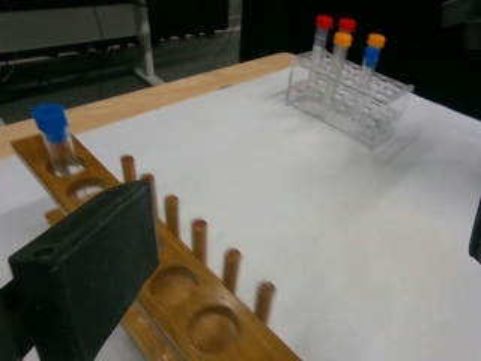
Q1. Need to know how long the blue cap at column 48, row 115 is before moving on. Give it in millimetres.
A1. 21 mm

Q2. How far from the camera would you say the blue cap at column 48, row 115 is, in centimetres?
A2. 18.9 cm

